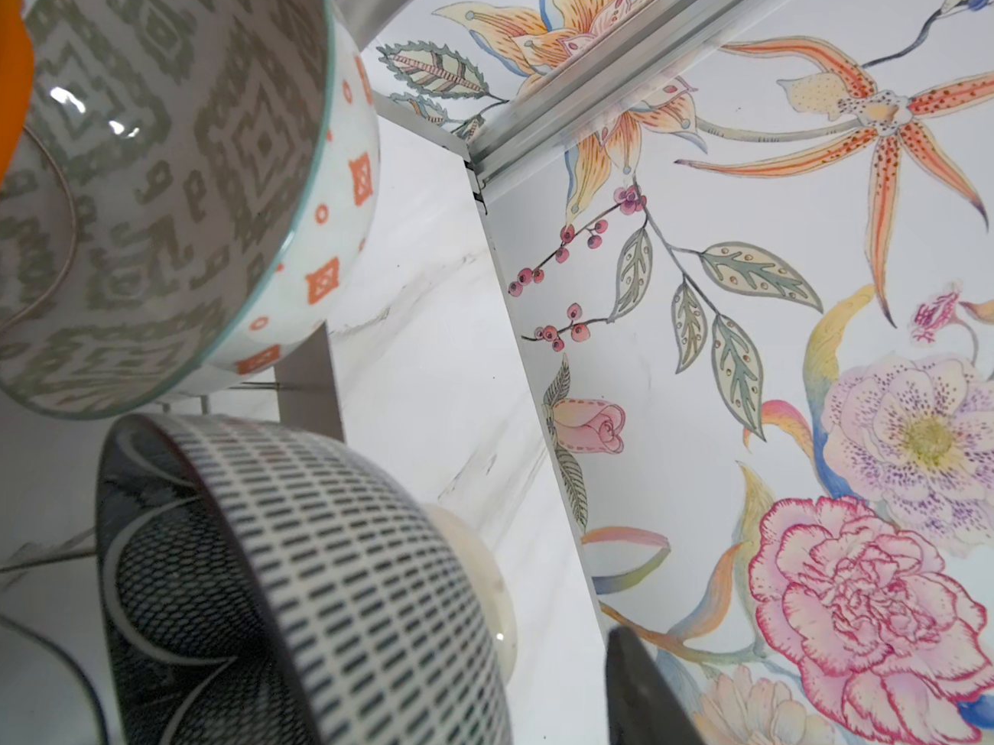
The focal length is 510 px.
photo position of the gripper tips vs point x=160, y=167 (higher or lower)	Lower.
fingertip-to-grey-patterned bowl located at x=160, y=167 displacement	11.4 centimeters to the left, 6.9 centimeters up, 10.6 centimeters forward.
